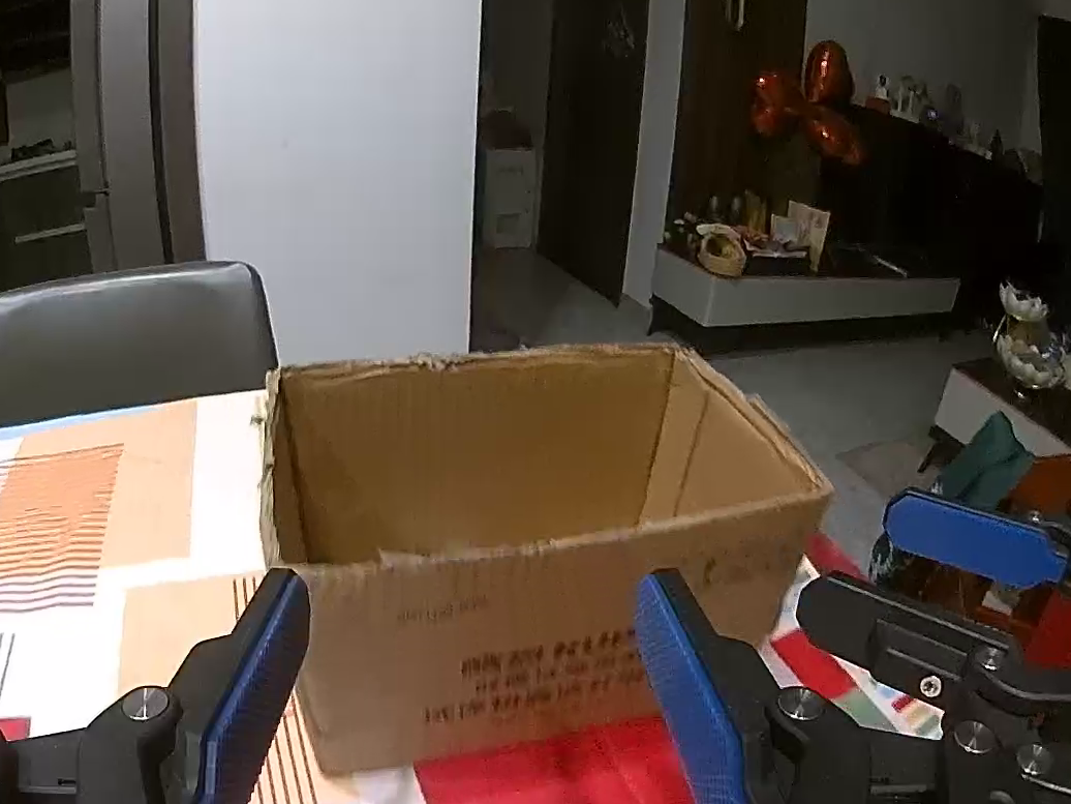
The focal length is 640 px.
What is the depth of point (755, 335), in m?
2.558
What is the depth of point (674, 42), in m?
2.142
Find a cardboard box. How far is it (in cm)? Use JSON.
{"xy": [470, 518], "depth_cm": 38.7}
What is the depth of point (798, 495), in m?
0.262
